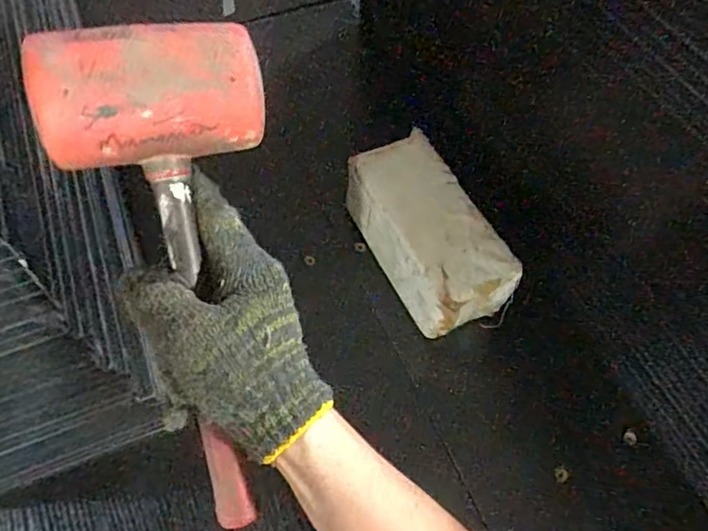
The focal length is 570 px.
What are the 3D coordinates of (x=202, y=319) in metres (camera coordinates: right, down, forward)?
(-0.074, 0.026, 0.284)

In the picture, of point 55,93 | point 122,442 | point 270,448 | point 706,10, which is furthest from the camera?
point 122,442

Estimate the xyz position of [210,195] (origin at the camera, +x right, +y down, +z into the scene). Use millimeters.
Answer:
(-79, -39, 319)

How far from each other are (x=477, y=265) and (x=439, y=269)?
3.9 cm

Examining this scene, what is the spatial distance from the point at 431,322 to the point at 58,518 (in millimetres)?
397

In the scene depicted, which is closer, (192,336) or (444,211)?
(192,336)

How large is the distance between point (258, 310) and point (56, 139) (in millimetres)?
123

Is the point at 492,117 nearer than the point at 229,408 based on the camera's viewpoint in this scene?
No

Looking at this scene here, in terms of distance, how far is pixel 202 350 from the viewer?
28.0 centimetres

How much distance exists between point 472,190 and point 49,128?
554mm

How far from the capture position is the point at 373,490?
29.6cm

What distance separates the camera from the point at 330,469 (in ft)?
0.958

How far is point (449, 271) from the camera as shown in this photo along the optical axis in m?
0.554

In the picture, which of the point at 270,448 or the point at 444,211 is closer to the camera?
the point at 270,448

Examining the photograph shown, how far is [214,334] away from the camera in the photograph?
282mm

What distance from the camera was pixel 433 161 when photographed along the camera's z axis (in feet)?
2.104

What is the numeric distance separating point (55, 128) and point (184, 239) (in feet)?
0.260

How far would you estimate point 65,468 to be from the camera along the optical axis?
0.563 meters

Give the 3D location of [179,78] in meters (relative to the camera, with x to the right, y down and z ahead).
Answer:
(-0.083, -0.089, 0.275)

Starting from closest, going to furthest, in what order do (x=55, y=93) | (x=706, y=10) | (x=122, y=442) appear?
(x=55, y=93), (x=706, y=10), (x=122, y=442)

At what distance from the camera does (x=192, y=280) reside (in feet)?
1.031

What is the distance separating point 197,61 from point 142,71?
1.00 inches

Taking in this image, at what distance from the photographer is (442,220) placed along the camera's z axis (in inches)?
23.20
